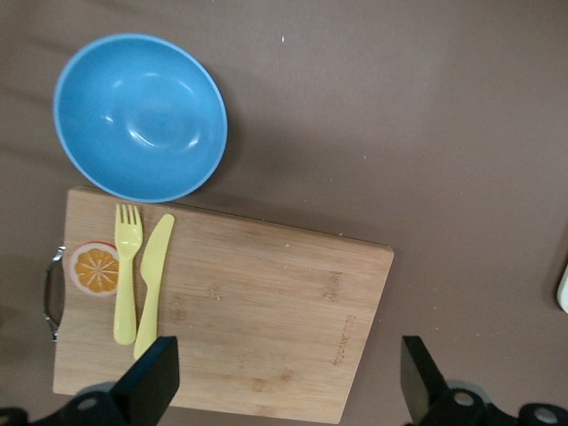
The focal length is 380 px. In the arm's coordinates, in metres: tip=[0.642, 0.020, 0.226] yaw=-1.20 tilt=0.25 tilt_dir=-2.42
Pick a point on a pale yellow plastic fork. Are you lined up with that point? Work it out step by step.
Pale yellow plastic fork: pixel (128, 226)
Going straight down, the gripper lands at: (283, 191)
Gap right in the picture ≈ -0.150 m
Gap up in the picture ≈ -0.021 m
Picture right, in the arm's axes = (cos(yaw), sin(yaw)) = (cos(-1.20), sin(-1.20)) = (0.362, -0.932)
Picture up, in the arm's axes = (-sin(yaw), cos(yaw)) = (0.932, 0.362)
Move = gap right * picture right + gap up * picture up = -0.150 * (0.362, -0.932) + (-0.021) * (0.932, 0.362) = (-0.074, 0.132) m
Target = tip + move = (0.642, 0.020) + (-0.074, 0.132) = (0.568, 0.152) m
Length of the move = sqrt((-0.074)^2 + 0.132^2) = 0.151 m
Lined up (within 0.02 m)? 0.151 >= 0.02, so no
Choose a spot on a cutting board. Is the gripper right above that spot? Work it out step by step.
Cutting board: pixel (268, 304)
Going straight down, the gripper lands at: (283, 191)
Gap right in the picture ≈ -0.021 m
Gap up in the picture ≈ -0.121 m
Picture right, in the arm's axes = (cos(yaw), sin(yaw)) = (cos(-1.20), sin(-1.20)) = (0.362, -0.932)
Picture up, in the arm's axes = (-sin(yaw), cos(yaw)) = (0.932, 0.362)
Move = gap right * picture right + gap up * picture up = -0.021 * (0.362, -0.932) + (-0.121) * (0.932, 0.362) = (-0.120, -0.024) m
Target = tip + move = (0.642, 0.020) + (-0.120, -0.024) = (0.522, -0.004) m
Length of the move = sqrt((-0.120)^2 + (-0.024)^2) = 0.122 m
Lined up (within 0.02 m)? 0.122 >= 0.02, so no
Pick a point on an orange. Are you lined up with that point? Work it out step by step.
Orange: pixel (93, 263)
Going straight down, the gripper lands at: (283, 191)
Gap right in the picture ≈ -0.189 m
Gap up in the picture ≈ -0.058 m
Picture right, in the arm's axes = (cos(yaw), sin(yaw)) = (cos(-1.20), sin(-1.20)) = (0.362, -0.932)
Picture up, in the arm's axes = (-sin(yaw), cos(yaw)) = (0.932, 0.362)
Move = gap right * picture right + gap up * picture up = -0.189 * (0.362, -0.932) + (-0.058) * (0.932, 0.362) = (-0.122, 0.155) m
Target = tip + move = (0.642, 0.020) + (-0.122, 0.155) = (0.520, 0.175) m
Length of the move = sqrt((-0.122)^2 + 0.155^2) = 0.197 m
Lined up (within 0.02 m)? 0.197 >= 0.02, so no
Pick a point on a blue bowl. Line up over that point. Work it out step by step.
Blue bowl: pixel (141, 119)
Going straight down, the gripper lands at: (283, 191)
Gap right in the picture ≈ -0.123 m
Gap up in the picture ≈ 0.078 m
Picture right, in the arm's axes = (cos(yaw), sin(yaw)) = (cos(-1.20), sin(-1.20)) = (0.362, -0.932)
Picture up, in the arm's axes = (-sin(yaw), cos(yaw)) = (0.932, 0.362)
Move = gap right * picture right + gap up * picture up = -0.123 * (0.362, -0.932) + 0.078 * (0.932, 0.362) = (0.028, 0.143) m
Target = tip + move = (0.642, 0.020) + (0.028, 0.143) = (0.670, 0.163) m
Length of the move = sqrt(0.028^2 + 0.143^2) = 0.146 m
Lined up before moving (within 0.02 m)? 0.146 >= 0.02, so no
